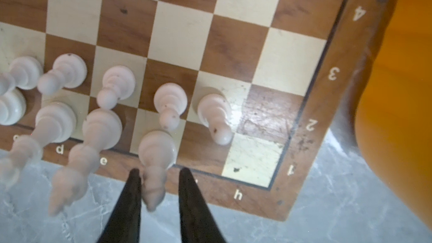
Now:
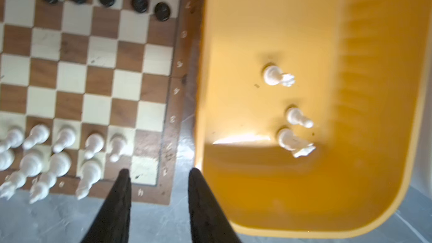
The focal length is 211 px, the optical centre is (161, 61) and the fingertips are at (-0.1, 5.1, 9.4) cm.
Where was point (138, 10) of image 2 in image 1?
out of view
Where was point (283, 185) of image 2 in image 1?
out of view
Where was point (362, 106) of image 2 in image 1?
out of view
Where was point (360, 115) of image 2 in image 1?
out of view
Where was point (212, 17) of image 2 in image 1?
out of view
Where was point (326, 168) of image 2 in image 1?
out of view
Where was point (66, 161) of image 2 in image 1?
[116, 127]
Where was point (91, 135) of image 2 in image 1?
[165, 85]
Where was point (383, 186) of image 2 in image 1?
out of view
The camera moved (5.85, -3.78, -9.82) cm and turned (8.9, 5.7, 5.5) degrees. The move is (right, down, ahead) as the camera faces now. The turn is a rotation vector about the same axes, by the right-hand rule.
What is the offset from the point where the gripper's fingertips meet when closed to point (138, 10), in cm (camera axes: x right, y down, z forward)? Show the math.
In image 1: out of view, so can't triangulate
Depth by eye ~ 18.4 cm
Right of the camera ~ -2.0 cm
Down from the camera ~ -4.2 cm
Offset = (right, down, depth) - fingertips = (-2.0, -4.2, 18.4) - (-0.1, 5.1, 9.4) = (-1.9, -9.3, 9.0) cm
Between the fingers? no
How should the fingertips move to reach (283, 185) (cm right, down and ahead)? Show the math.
In image 1: out of view, so can't triangulate
Depth by eye ~ 20.0 cm
Right of the camera ~ 11.7 cm
Down from the camera ~ 11.0 cm
Offset = (right, down, depth) - fingertips = (11.7, 11.0, 20.0) - (-0.1, 5.1, 9.4) = (11.8, 5.9, 10.6) cm
Between the fingers? no
